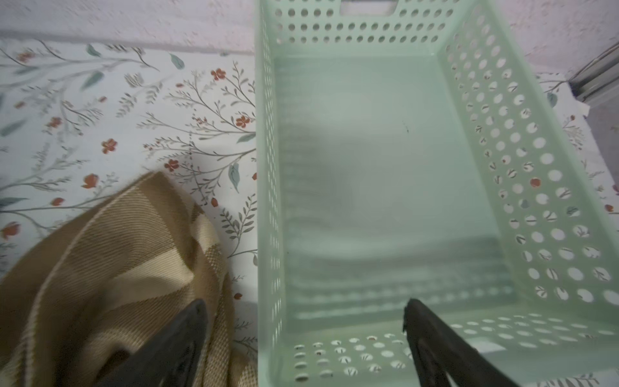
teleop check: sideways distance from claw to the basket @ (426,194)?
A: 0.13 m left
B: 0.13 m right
B

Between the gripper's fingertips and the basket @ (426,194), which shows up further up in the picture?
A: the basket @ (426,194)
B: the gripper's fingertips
A

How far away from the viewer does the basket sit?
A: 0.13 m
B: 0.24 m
B

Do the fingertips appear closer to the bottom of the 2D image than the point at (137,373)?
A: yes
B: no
B

